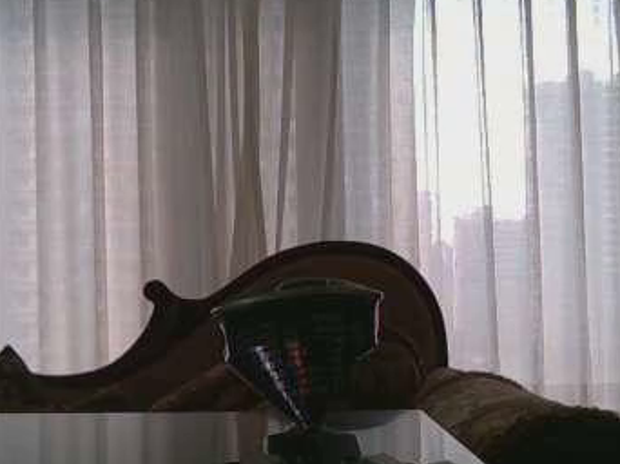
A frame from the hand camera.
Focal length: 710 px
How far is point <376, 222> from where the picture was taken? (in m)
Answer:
~2.59 m.
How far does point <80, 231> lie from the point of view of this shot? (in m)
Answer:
~2.50 m.
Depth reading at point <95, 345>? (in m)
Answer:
~2.46 m.
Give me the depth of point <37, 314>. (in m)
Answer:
~2.46 m.
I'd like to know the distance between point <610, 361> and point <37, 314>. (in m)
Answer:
~2.07 m.
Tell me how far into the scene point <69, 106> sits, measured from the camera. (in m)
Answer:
~2.54 m.
